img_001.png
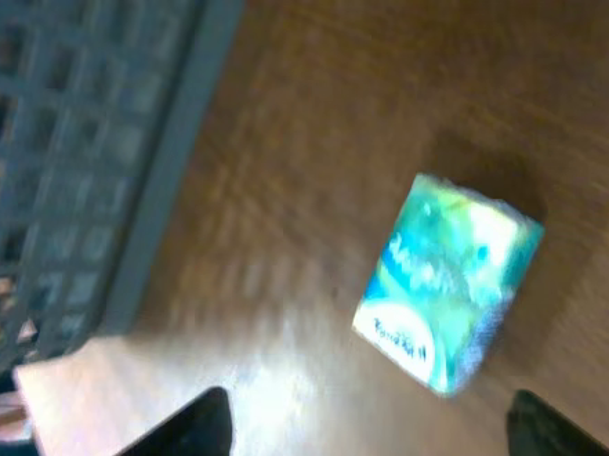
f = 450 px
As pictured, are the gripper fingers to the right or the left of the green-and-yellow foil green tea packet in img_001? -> Left
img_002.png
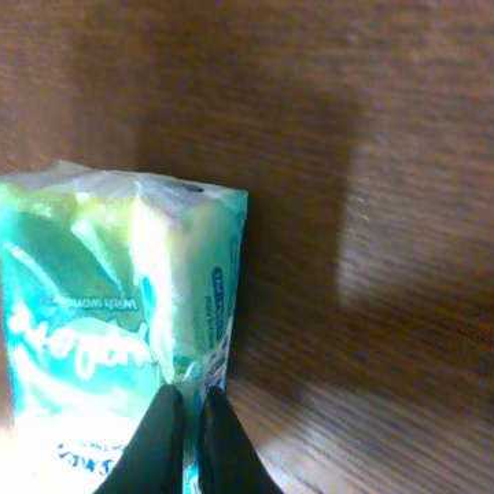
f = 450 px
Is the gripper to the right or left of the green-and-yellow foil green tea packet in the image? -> Right
